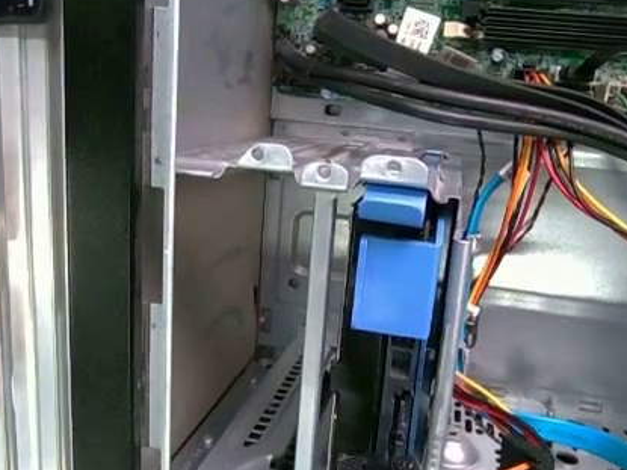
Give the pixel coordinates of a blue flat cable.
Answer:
[615,457]

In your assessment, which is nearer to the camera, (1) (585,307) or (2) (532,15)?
(2) (532,15)

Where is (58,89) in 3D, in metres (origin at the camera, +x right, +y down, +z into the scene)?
(-0.145, -0.082, 0.346)

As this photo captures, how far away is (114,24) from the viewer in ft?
0.47

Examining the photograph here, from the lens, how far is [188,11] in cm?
20.8

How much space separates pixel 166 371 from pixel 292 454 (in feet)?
0.29

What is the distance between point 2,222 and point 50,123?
72 millimetres

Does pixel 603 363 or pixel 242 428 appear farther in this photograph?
pixel 603 363

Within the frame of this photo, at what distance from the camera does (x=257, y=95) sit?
286 millimetres

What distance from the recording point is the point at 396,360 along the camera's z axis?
0.17 meters

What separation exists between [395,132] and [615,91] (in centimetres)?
10.2

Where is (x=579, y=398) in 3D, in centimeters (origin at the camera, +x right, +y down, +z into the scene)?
(14.2, 8.7, 31.1)

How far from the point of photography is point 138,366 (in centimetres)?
16.6

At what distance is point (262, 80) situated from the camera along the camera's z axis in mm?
290

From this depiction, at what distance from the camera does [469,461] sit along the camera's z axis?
262 millimetres

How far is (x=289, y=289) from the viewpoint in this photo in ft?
1.09

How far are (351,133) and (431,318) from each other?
0.16m

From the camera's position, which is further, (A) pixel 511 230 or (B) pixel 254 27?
(B) pixel 254 27
